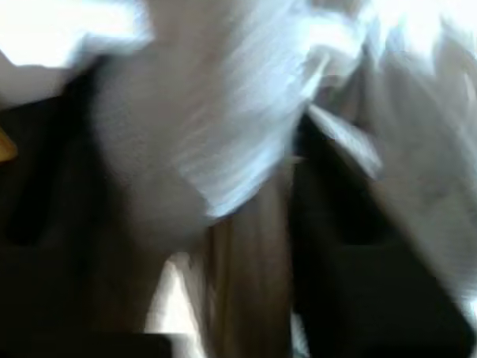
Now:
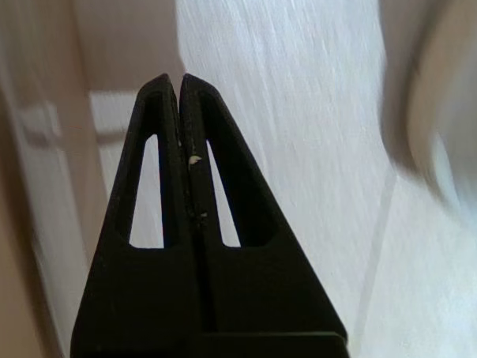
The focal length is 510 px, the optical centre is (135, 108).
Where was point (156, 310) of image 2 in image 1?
on the gripper
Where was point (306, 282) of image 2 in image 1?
on the gripper
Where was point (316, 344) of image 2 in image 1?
on the gripper
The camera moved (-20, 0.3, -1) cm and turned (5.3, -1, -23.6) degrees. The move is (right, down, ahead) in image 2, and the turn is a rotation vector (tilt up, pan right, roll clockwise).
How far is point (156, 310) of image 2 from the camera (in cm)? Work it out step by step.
In image 1: it moves with the camera, so can't triangulate
Depth ~ 7.3 cm
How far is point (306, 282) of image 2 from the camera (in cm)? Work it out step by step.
In image 1: it moves with the camera, so can't triangulate
Depth ~ 7.6 cm
